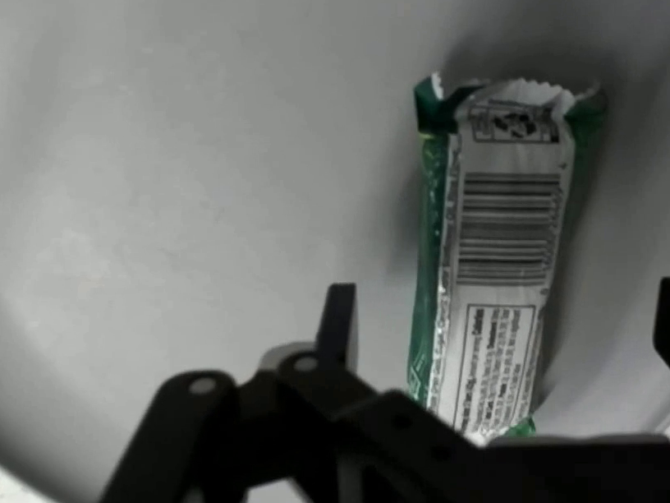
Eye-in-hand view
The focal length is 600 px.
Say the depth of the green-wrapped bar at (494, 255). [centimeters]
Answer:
15.7
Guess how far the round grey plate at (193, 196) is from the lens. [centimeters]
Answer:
18.3
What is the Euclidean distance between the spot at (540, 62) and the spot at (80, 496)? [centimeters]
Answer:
21.3
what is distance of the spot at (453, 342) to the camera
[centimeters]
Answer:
16.9
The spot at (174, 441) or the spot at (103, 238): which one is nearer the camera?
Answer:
spot at (174, 441)
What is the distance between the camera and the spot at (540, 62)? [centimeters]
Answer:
15.8
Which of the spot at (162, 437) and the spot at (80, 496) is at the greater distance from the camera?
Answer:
spot at (80, 496)
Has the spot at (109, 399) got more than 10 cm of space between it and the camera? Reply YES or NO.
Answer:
YES
